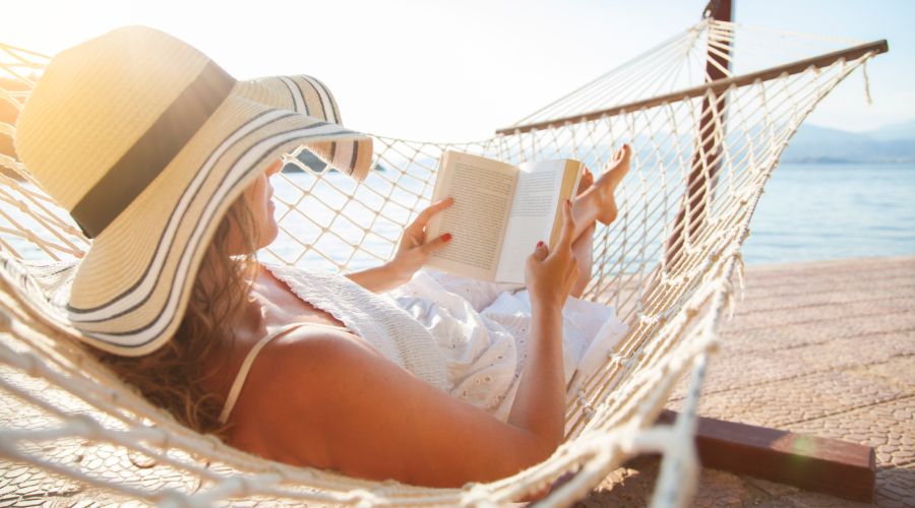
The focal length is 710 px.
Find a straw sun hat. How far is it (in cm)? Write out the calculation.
Pixel: (160, 167)
Endpoints: (68, 319), (233, 78)
Span in pixels = sqrt((233 - 68)**2 + (319 - 78)**2) = 292 px
Real span ~ 29.0 cm
Depth = focal length * real span / span in pixels = 710 * 29.0 / 292 = 70.5 cm
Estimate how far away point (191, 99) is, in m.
0.721
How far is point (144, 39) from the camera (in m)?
0.727
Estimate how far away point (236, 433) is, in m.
0.796
